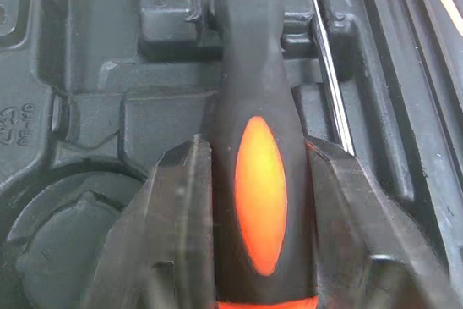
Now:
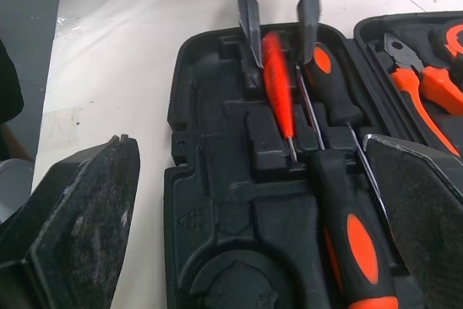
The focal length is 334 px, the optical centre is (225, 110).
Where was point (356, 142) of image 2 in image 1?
[314, 6]
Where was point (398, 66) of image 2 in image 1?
out of view
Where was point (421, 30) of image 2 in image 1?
out of view
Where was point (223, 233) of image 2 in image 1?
[69, 146]
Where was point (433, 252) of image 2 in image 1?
on the gripper
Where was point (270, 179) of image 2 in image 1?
[166, 58]
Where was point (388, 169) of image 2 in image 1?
on the gripper
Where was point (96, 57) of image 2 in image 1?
out of view
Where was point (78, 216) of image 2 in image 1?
on the gripper
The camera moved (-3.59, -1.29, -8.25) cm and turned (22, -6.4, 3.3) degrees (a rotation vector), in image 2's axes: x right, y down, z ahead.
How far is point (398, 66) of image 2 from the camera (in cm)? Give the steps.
In image 1: out of view, so can't triangulate
Estimated depth ≈ 25.8 cm
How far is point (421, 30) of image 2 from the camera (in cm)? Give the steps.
In image 1: out of view, so can't triangulate
Estimated depth ≈ 28.8 cm
